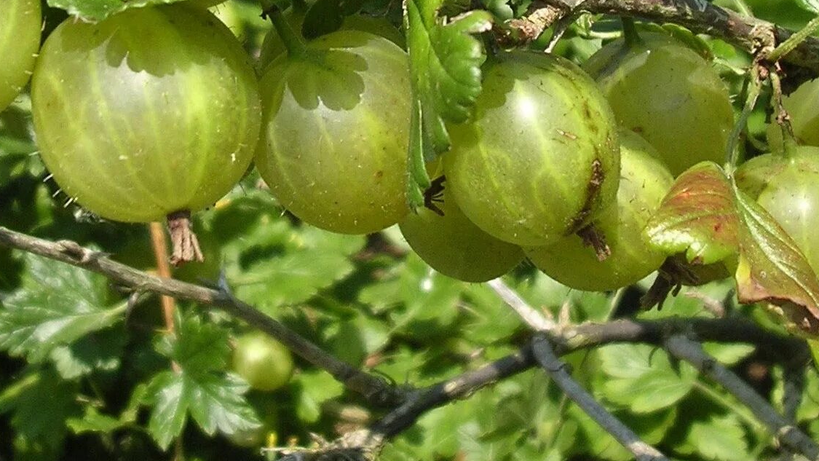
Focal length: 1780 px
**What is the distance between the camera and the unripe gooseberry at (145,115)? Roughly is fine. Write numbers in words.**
sixteen centimetres

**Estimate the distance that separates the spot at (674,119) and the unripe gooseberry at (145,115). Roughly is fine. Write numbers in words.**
six centimetres

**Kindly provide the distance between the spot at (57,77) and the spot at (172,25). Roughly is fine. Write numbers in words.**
one centimetre

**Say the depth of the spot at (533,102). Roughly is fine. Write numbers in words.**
sixteen centimetres

